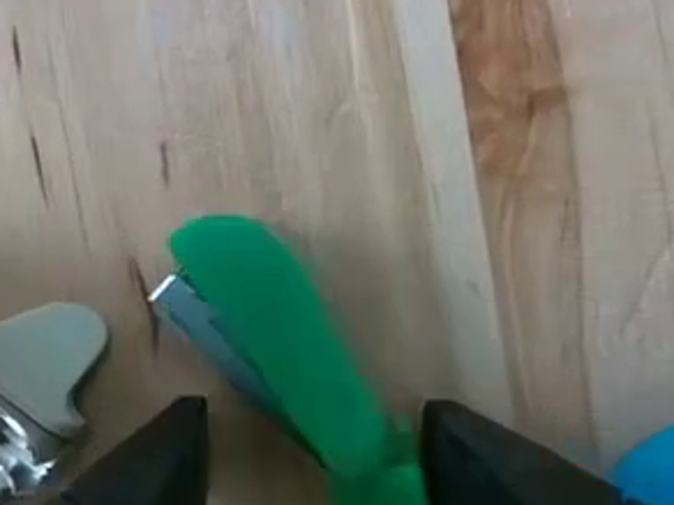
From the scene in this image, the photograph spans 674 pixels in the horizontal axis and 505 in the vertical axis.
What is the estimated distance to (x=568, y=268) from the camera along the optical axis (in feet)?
0.37

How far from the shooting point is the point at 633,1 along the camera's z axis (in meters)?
0.12

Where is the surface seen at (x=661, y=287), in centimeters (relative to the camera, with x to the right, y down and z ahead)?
(4.7, 0.5, 11.5)

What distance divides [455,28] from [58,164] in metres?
0.06

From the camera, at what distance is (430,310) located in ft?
0.36

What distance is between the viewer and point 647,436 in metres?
0.11

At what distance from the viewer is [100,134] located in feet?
0.34

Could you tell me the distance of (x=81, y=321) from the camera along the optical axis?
0.10m

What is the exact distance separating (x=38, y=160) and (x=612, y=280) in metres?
0.08

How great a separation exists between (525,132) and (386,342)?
0.04 metres

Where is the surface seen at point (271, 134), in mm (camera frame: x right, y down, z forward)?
(-10, -16, 106)

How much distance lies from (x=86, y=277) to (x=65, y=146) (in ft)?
0.06

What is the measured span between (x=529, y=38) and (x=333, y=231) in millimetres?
40

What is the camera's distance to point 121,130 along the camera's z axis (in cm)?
10.3

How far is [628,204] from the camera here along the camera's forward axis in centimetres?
11.5

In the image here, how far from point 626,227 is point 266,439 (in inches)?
2.38

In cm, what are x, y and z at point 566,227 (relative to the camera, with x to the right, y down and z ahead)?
(3.3, -0.3, 11.3)

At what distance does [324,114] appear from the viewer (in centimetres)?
10.8
